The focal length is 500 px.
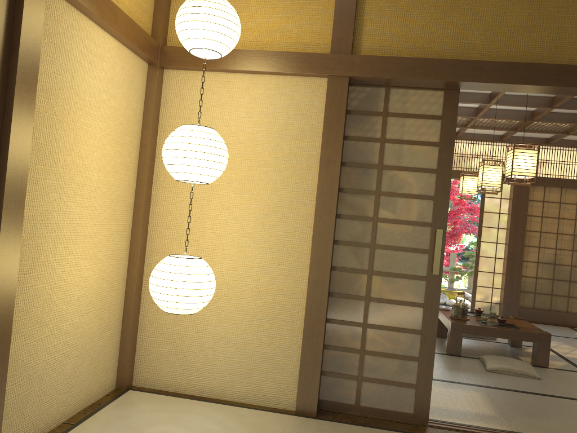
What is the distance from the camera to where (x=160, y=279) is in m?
2.60

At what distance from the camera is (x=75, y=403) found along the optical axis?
2.93 meters

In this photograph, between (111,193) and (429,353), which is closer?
(111,193)

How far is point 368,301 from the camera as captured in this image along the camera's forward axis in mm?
3387

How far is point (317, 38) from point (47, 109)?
70.5 inches

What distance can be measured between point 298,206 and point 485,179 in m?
3.24

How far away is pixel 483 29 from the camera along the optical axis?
3.20 m

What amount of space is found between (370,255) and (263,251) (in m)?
0.73

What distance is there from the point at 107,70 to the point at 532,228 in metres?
7.36

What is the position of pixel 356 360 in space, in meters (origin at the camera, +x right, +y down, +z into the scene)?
(0.47, 0.98, 3.40)

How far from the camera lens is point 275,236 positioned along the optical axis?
337 cm

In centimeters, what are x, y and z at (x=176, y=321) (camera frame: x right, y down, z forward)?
(-77, 73, 346)

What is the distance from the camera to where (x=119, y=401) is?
10.4ft

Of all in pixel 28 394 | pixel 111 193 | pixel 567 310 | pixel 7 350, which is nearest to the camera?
pixel 7 350

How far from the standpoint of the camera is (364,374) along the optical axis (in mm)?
3386

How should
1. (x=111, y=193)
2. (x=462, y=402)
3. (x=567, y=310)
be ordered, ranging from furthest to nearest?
(x=567, y=310) > (x=462, y=402) > (x=111, y=193)

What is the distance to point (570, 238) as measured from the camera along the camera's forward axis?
26.5 ft

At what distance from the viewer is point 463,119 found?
7213 millimetres

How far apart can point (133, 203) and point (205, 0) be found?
145 cm

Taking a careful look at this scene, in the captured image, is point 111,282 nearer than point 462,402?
Yes

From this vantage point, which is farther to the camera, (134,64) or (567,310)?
(567,310)

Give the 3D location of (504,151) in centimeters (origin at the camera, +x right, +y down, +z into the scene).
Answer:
(357, -108, 827)

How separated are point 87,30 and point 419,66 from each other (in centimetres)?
198
